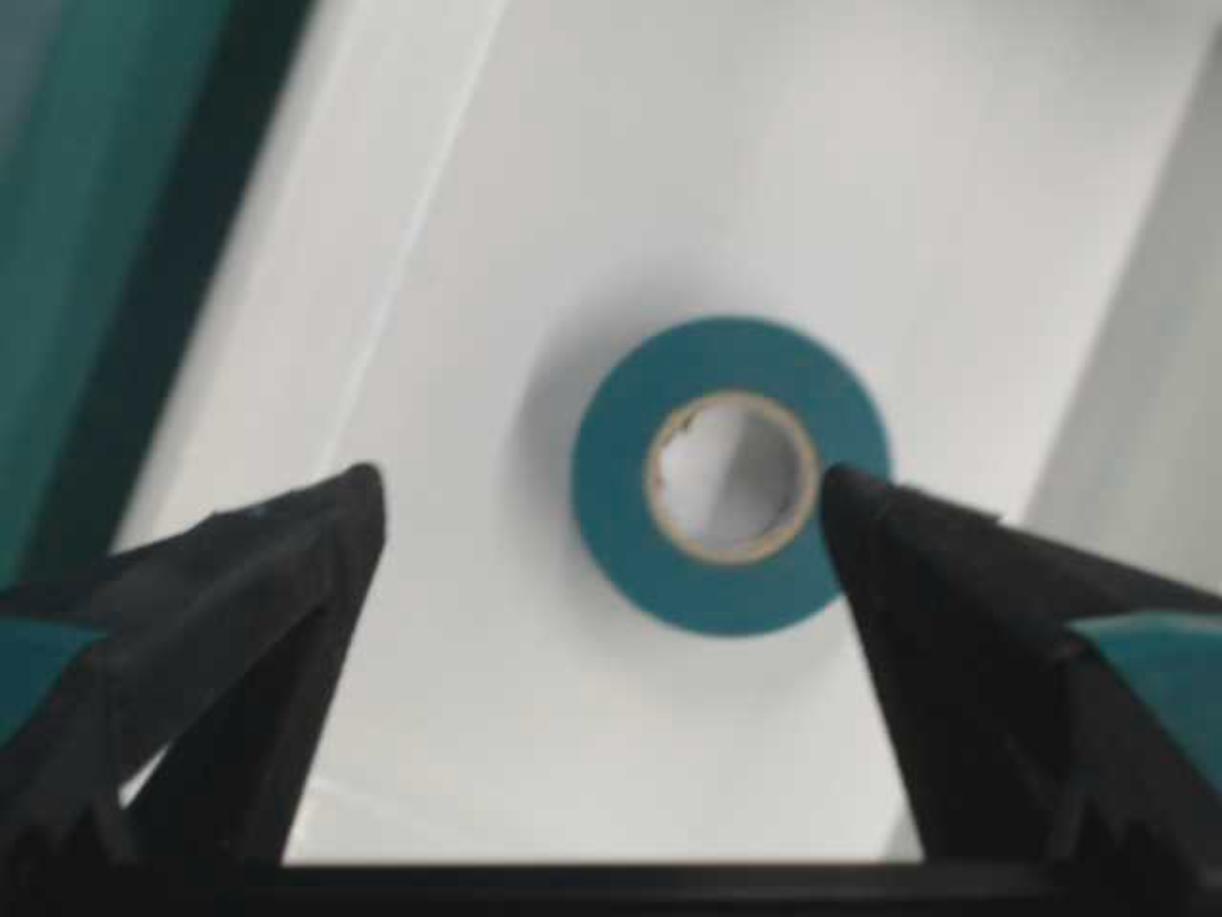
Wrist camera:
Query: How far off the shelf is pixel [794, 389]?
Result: 2.3 centimetres
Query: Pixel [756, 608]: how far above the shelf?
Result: 2.1 centimetres
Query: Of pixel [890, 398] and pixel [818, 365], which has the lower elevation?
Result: pixel [890, 398]
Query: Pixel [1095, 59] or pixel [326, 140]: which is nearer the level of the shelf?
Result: pixel [1095, 59]
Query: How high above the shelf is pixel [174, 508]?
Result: 4.0 centimetres
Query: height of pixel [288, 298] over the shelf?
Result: 2.9 centimetres
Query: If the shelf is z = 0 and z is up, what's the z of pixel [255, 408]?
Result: 2.4 centimetres
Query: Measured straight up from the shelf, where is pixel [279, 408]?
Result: 1.6 centimetres
